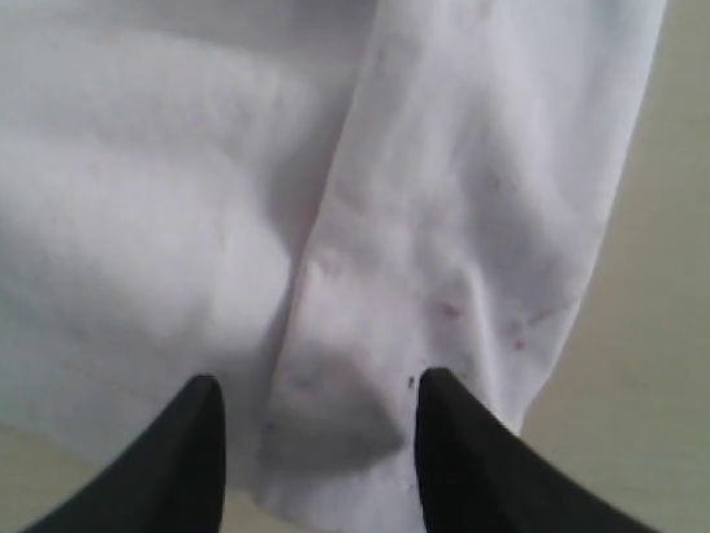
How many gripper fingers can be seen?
Two

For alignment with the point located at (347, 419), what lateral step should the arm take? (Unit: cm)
0.5cm right

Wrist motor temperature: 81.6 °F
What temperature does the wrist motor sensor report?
81.6 °F

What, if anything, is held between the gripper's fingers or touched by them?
Unclear; the fingers are over pale fabric

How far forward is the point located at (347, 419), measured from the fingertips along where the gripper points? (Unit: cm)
2.1cm

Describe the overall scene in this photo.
A piece of pale, soft fabric lies loosely on a plain, dull yellowish-beige surface, with folds and a few small reddish and dark marks on it. Two dark gripper fingers reach in from the bottom edge. The picture is somewhat blurry.

